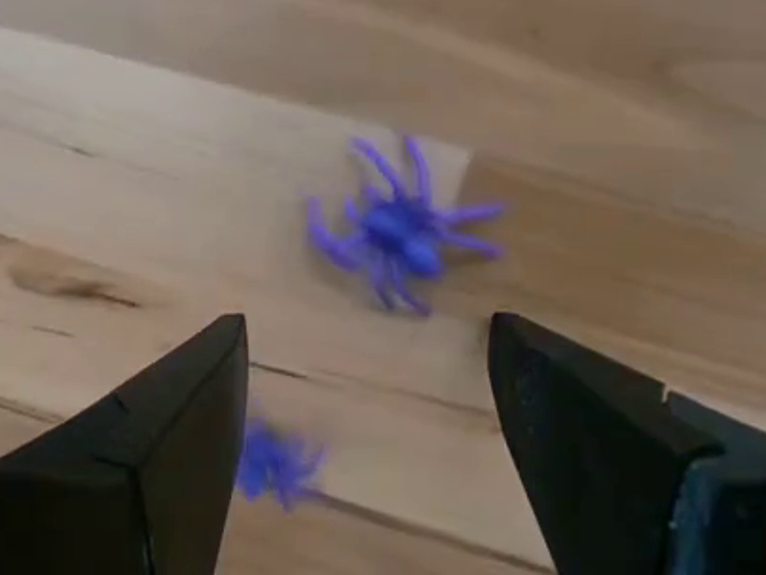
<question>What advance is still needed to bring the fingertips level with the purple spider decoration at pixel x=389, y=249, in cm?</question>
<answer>Around 0.7 cm</answer>
